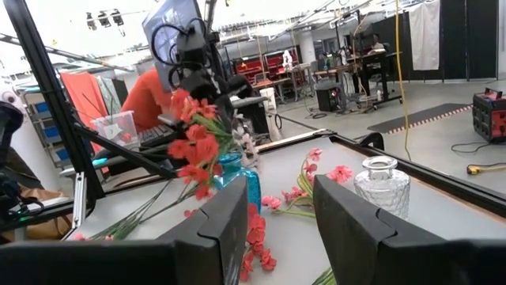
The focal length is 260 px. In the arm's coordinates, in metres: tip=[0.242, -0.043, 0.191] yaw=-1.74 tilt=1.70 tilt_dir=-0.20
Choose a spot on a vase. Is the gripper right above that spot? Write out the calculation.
Vase: pixel (382, 182)
Spot straight below the gripper: below the image
Gap right in the image ≈ 0.140 m
Gap up in the image ≈ 0.224 m
Image right, in the arm's axes = (cos(yaw), sin(yaw)) = (cos(-1.74), sin(-1.74)) = (-0.168, -0.986)
Image up, in the arm's axes = (-sin(yaw), cos(yaw)) = (0.986, -0.168)
Move = gap right · image right + gap up · image up = 0.140 · (-0.168, -0.986) + 0.224 · (0.986, -0.168) = (0.197, -0.176) m
Goal = tip + move = (0.242, -0.043) + (0.197, -0.176) = (0.439, -0.219) m
Distance to move = √(0.197² + (-0.176)²) = 0.264 m
Lined up (within 0.02 m)? 0.264 ≥ 0.02, so no
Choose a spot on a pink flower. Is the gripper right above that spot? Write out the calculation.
Pink flower: pixel (341, 173)
Spot straight below the gripper: below the image
Gap right in the image ≈ 0.129 m
Gap up in the image ≈ 0.375 m
Image right, in the arm's axes = (cos(yaw), sin(yaw)) = (cos(-1.74), sin(-1.74)) = (-0.168, -0.986)
Image up, in the arm's axes = (-sin(yaw), cos(yaw)) = (0.986, -0.168)
Move = gap right · image right + gap up · image up = 0.129 · (-0.168, -0.986) + 0.375 · (0.986, -0.168) = (0.348, -0.190) m
Goal = tip + move = (0.242, -0.043) + (0.348, -0.190) = (0.590, -0.233) m
Distance to move = √(0.348² + (-0.190)²) = 0.396 m
Lined up (within 0.02 m)? 0.396 ≥ 0.02, so no
